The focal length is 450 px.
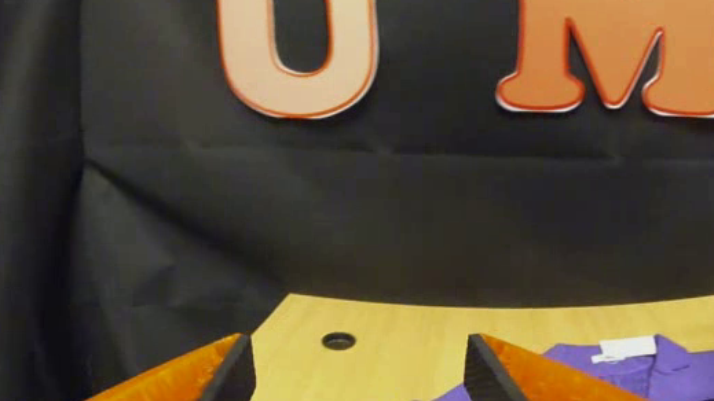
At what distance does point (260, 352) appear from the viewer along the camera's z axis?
0.657 metres

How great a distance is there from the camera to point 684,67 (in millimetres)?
497

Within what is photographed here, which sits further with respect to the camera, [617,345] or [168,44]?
[168,44]

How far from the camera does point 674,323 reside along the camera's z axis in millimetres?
609

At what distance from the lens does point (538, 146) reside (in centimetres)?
62.5

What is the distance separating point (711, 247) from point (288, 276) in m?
0.828

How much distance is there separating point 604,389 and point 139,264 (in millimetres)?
950

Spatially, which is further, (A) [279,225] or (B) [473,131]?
(A) [279,225]

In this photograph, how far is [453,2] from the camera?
0.564 metres

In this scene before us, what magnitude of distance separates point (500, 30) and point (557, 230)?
0.376 meters

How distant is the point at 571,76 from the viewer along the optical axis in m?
0.562

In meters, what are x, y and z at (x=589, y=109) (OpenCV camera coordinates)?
(0.350, -0.147, 0.581)

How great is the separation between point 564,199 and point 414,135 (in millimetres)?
272

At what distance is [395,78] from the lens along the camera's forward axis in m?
0.635

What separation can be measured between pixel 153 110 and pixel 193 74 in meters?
0.125

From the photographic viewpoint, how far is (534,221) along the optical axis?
0.683 metres

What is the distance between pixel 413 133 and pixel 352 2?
250mm

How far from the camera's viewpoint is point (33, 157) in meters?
0.670

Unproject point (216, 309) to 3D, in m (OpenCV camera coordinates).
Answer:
(-0.308, 0.280, 0.915)

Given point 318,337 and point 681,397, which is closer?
point 681,397

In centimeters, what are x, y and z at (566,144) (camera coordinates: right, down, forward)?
(32.0, -9.0, 61.3)
